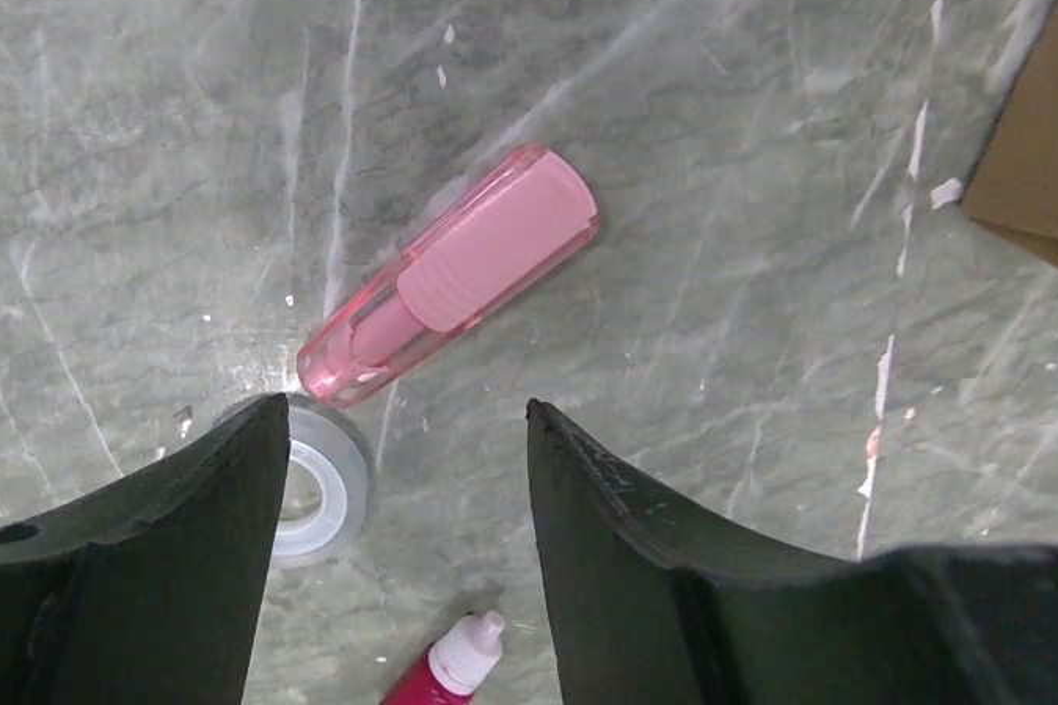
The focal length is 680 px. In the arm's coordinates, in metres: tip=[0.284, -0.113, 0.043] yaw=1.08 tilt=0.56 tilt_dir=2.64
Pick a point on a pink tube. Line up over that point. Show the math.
Pink tube: at (463, 266)
Spot straight below the gripper: (410, 369)
Offset right in the picture ≈ 0.012 m
Offset up in the picture ≈ 0.028 m
Picture right, in the arm's axes = (cos(yaw), sin(yaw)) = (cos(1.08), sin(1.08)) = (0.471, 0.882)
Picture up, in the arm's axes = (-sin(yaw), cos(yaw)) = (-0.882, 0.471)
Move = offset right × picture right + offset up × picture up = 0.012 × (0.471, 0.882) + 0.028 × (-0.882, 0.471) = (-0.019, 0.024) m
Goal = tip + move = (0.284, -0.113) + (-0.019, 0.024) = (0.265, -0.089) m
Distance to move = √((-0.019)² + 0.024²) = 0.031 m
Lined up already (within 0.02 m)? 0.031 ≥ 0.02, so no
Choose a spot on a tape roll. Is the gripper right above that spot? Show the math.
Tape roll: at (322, 487)
Spot straight below the gripper: (410, 369)
Offset right in the picture ≈ -0.025 m
Offset up in the picture ≈ -0.037 m
Picture right, in the arm's axes = (cos(yaw), sin(yaw)) = (cos(1.08), sin(1.08)) = (0.471, 0.882)
Picture up, in the arm's axes = (-sin(yaw), cos(yaw)) = (-0.882, 0.471)
Move = offset right × picture right + offset up × picture up = -0.025 × (0.471, 0.882) + (-0.037) × (-0.882, 0.471) = (0.021, -0.039) m
Goal = tip + move = (0.284, -0.113) + (0.021, -0.039) = (0.305, -0.152) m
Distance to move = √(0.021² + (-0.039)²) = 0.044 m
Lined up (within 0.02 m)? 0.044 ≥ 0.02, so no
